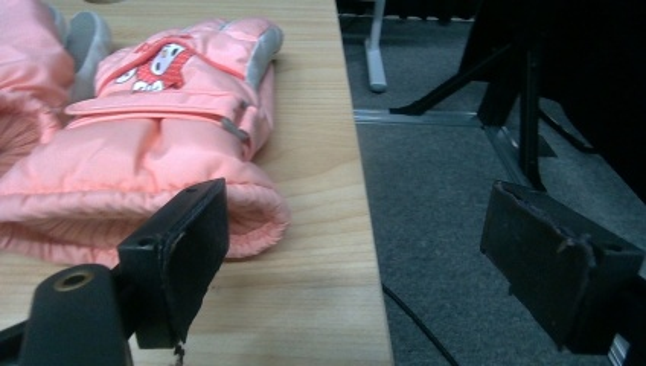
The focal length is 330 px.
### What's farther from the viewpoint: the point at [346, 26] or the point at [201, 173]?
point at [346, 26]

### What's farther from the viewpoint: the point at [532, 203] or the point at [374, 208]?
point at [374, 208]

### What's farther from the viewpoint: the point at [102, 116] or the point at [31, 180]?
point at [102, 116]

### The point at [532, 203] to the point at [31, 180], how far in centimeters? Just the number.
14.8

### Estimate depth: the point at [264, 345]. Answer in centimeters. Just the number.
11.7

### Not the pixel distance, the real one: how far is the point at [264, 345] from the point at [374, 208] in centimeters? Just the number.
84.4

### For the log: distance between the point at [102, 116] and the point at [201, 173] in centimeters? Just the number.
5.3

